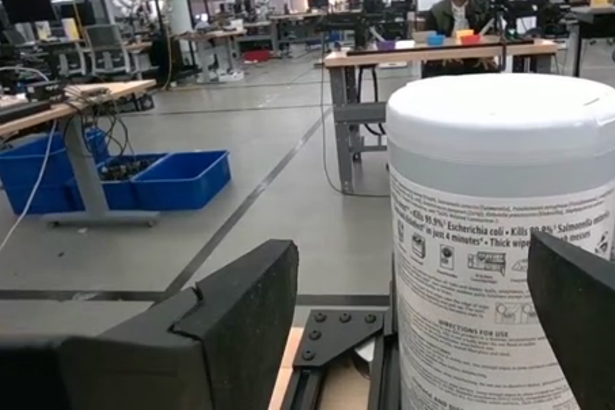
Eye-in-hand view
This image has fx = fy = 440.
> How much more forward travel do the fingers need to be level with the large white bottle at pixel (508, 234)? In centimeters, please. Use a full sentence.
Projected onto the approach axis, the distance from the fingertips to the large white bottle at pixel (508, 234) comes to 5.6 centimeters.
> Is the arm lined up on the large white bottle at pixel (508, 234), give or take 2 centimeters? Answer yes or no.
no
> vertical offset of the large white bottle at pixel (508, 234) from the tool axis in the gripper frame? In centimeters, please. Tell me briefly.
Move 2.7 centimeters down.
